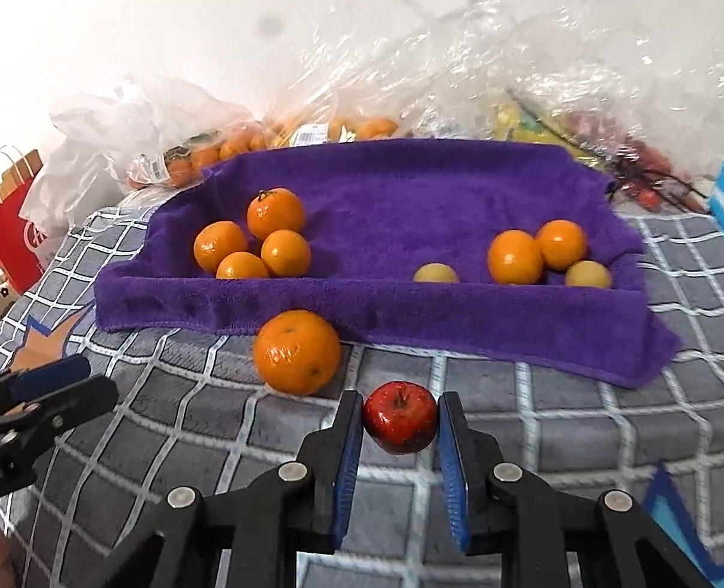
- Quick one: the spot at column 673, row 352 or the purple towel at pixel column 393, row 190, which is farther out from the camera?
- The purple towel at pixel column 393, row 190.
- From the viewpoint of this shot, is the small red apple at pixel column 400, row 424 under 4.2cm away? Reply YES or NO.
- NO.
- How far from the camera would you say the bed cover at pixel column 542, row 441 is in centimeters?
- About 12.8cm.
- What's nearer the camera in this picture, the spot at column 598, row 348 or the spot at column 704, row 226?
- The spot at column 598, row 348.
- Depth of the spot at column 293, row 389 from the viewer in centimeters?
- About 16.5cm.
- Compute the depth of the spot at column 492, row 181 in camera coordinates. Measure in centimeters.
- About 30.3cm.
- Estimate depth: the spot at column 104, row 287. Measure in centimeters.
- About 22.2cm.
